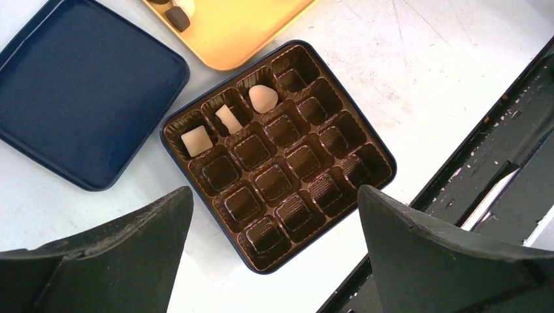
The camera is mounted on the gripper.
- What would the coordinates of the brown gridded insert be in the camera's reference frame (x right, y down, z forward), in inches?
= 0.1, 0.7, 12.8
